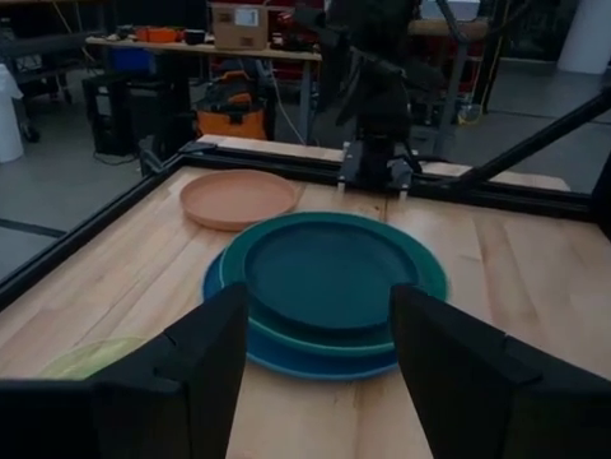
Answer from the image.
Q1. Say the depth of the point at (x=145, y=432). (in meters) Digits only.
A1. 0.044

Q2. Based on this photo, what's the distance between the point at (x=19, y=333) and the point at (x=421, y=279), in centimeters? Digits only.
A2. 43.3

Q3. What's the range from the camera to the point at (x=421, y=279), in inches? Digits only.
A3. 18.4

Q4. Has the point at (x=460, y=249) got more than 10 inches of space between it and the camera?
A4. Yes.

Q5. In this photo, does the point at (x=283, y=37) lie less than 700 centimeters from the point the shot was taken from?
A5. Yes.

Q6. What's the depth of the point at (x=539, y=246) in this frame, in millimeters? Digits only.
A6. 641

